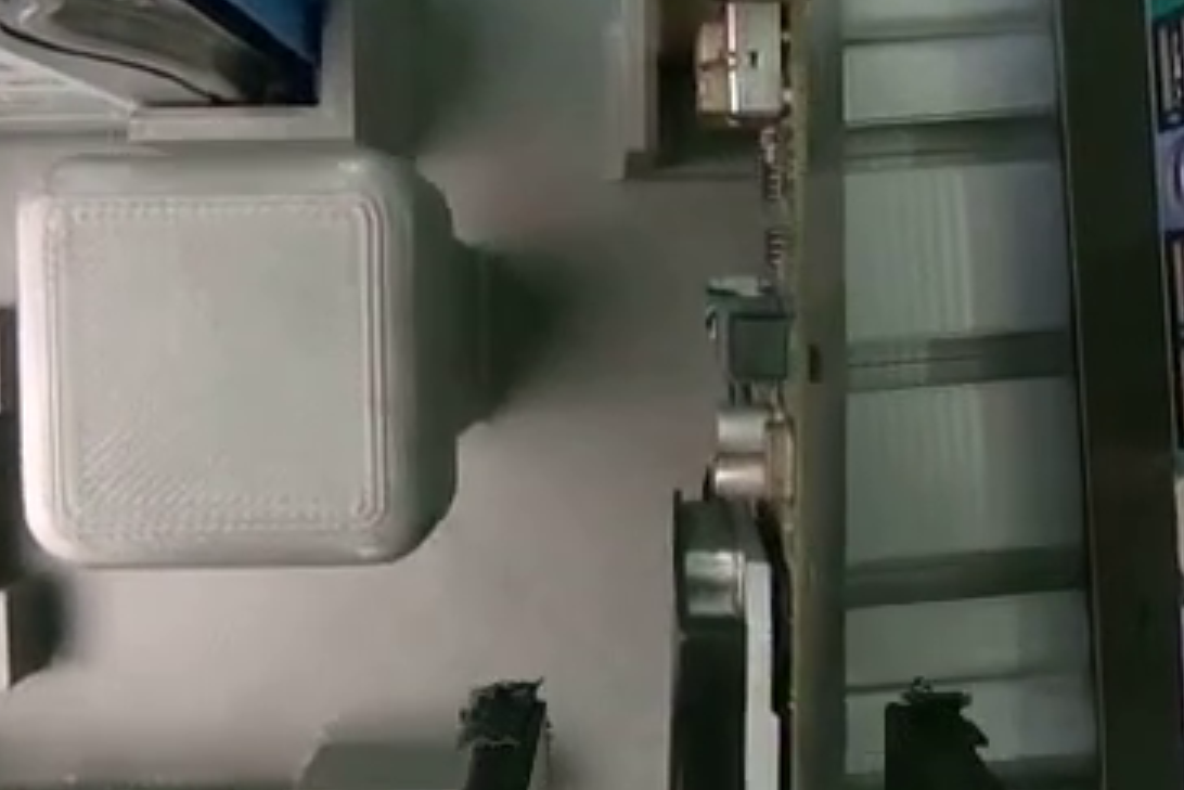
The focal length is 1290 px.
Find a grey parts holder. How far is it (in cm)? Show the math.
Location: (248, 320)
Edge pixels: (250, 147), (250, 564)
Apparent size = 564 − 147 = 417 px
Physical size ≈ 2.9 cm
Distance from the camera = focal length × physical size / apparent size = 1290 × 2.9 / 417 = 9.0 cm
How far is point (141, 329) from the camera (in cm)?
8.8
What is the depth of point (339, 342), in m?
0.088
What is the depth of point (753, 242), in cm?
22.8
